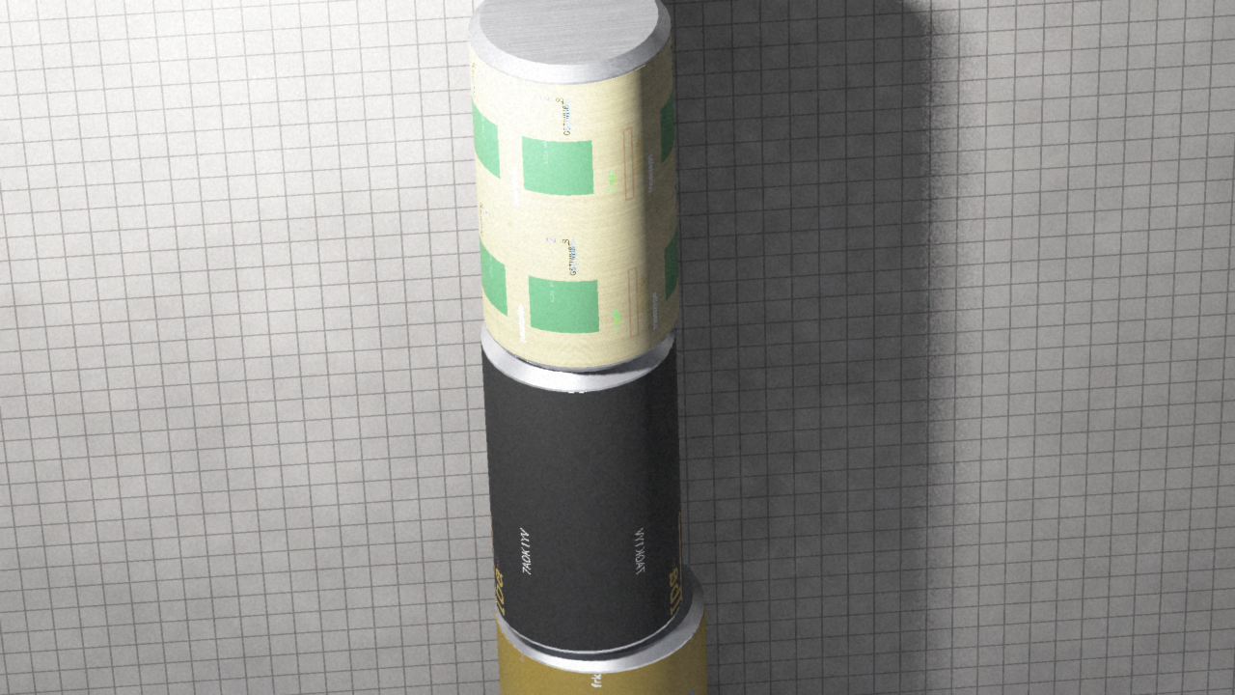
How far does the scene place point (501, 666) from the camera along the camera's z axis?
181.4cm

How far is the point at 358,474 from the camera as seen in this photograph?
72.97 inches

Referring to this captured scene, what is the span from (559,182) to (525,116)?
2.6 centimetres

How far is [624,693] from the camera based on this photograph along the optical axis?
5.864 ft

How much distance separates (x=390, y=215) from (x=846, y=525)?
0.220 m

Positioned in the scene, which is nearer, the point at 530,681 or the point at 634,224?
the point at 634,224

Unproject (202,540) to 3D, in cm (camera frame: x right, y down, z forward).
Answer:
(-15.1, 7.0, 186.6)

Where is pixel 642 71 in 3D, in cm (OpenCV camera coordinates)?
(0.8, -8.8, 164.5)

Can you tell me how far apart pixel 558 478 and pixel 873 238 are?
0.519 ft

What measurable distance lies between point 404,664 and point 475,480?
89mm

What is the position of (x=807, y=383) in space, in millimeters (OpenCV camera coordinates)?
(68, 13, 1844)

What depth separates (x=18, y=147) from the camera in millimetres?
1759

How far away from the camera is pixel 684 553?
1886mm

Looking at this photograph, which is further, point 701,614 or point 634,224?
point 701,614

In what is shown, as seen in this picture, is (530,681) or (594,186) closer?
(594,186)

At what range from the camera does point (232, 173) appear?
5.815 ft

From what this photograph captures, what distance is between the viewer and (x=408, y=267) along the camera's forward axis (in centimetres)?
180.1

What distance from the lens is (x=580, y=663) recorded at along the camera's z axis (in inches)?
70.13

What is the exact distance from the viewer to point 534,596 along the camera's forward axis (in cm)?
176.8

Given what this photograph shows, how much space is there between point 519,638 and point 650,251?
175mm

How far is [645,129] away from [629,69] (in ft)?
0.087
